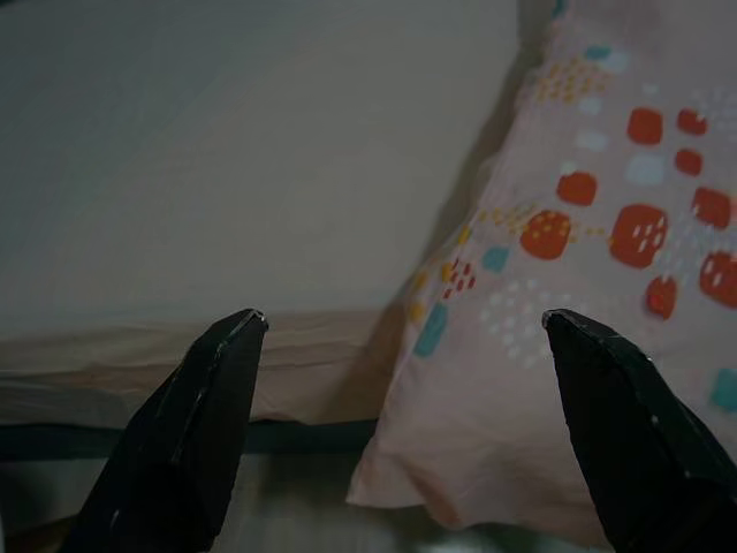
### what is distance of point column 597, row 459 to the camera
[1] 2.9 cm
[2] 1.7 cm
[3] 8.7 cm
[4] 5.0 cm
3

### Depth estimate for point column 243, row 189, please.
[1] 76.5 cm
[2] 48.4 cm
2

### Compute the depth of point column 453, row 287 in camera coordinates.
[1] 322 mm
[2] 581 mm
1

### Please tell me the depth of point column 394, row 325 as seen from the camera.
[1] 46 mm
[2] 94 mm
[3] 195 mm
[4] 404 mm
4

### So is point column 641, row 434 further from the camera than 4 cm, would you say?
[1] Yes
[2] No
1

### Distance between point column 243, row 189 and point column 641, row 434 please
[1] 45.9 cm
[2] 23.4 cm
1

